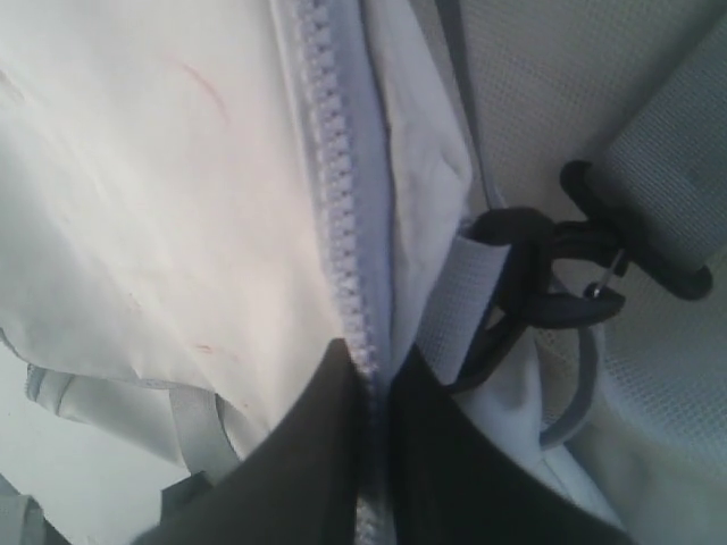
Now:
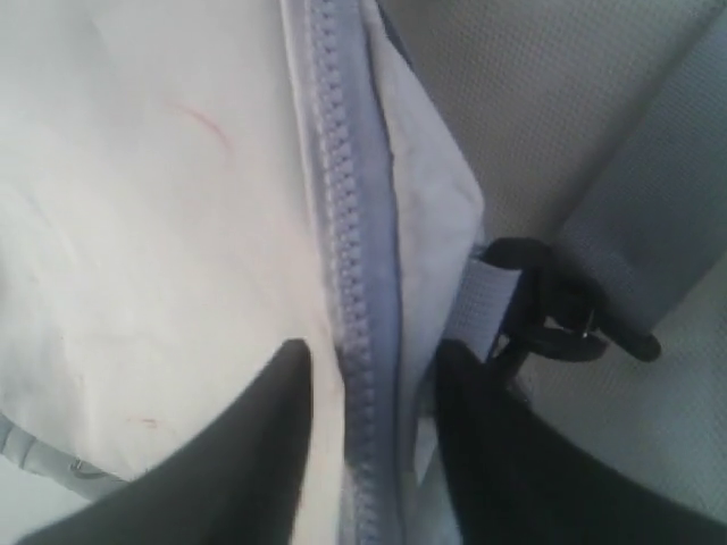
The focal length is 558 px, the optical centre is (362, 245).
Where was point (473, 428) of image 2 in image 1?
on the gripper
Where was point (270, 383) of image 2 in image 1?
on the gripper
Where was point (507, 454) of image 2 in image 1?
on the gripper
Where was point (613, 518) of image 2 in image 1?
on the gripper
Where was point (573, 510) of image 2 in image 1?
on the gripper
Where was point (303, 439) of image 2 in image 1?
on the gripper
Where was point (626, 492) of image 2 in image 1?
on the gripper
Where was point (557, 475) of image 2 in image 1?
on the gripper
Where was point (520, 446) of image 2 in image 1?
on the gripper
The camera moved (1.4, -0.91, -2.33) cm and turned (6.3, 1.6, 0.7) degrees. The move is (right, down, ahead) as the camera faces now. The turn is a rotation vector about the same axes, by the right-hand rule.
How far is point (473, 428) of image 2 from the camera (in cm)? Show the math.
Same point in image 1: it moves with the camera, so can't triangulate
Estimated depth ≈ 8.5 cm
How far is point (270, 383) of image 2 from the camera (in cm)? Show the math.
Same point in image 1: it moves with the camera, so can't triangulate
Estimated depth ≈ 9.9 cm
